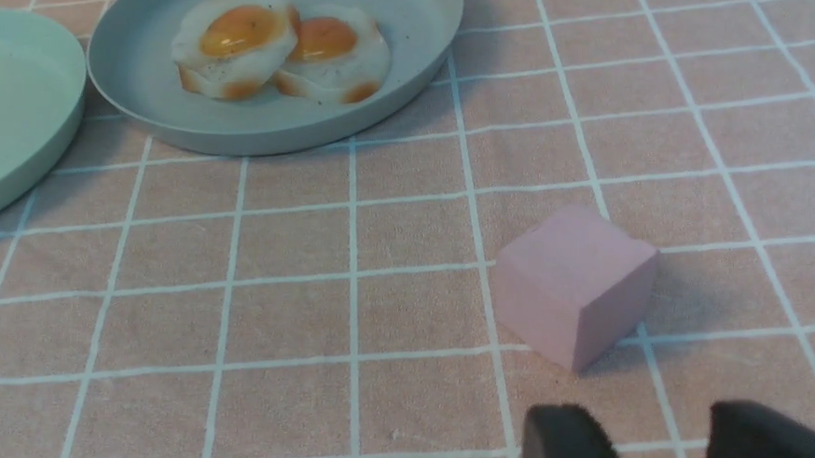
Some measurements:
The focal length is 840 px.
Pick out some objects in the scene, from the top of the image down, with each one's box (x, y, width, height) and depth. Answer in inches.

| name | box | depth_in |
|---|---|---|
| fried egg | [273, 6, 118, 98] | 16.3 |
| pink cube | [491, 205, 167, 167] | 10.0 |

